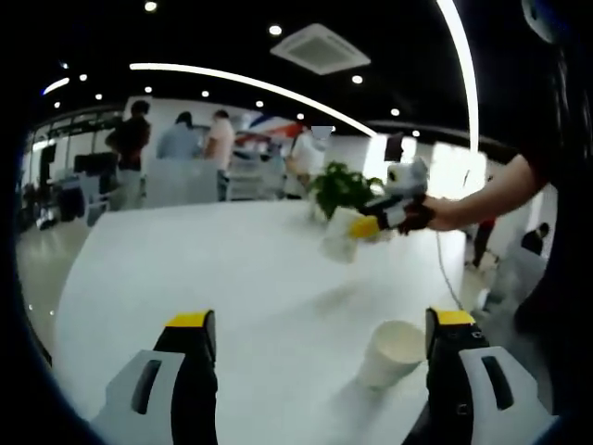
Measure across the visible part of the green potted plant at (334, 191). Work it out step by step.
Actual size: about 24.6 cm
Opposite edges: (317, 204), (361, 173)
Size in the image = sqrt((361 - 317)^2 + (204 - 173)^2) = 54 px
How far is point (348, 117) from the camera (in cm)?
470.4
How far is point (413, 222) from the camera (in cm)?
37.1
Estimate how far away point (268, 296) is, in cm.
39.9
